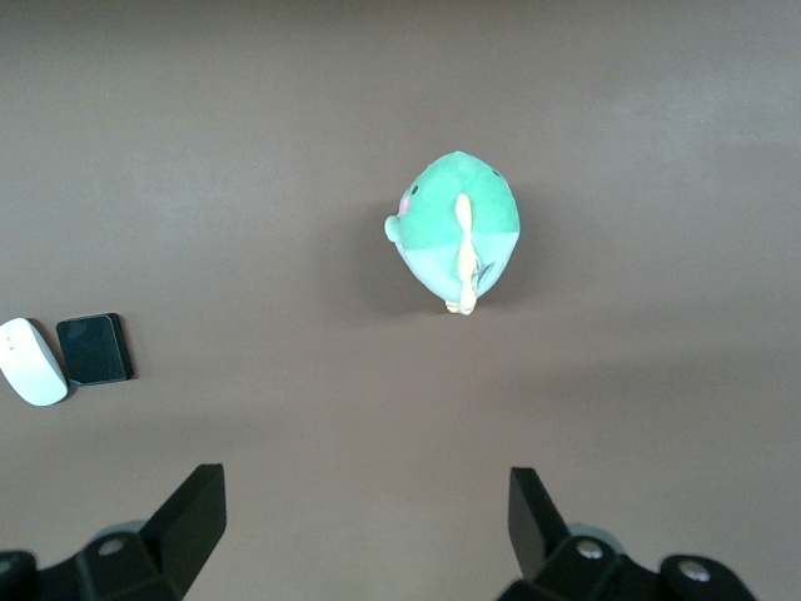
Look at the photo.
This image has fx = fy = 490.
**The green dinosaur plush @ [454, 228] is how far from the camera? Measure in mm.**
~385 mm

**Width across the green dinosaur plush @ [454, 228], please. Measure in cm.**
~10.8 cm

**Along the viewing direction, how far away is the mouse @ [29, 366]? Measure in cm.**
~58.7 cm

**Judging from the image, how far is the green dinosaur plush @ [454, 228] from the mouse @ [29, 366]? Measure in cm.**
~55.6 cm

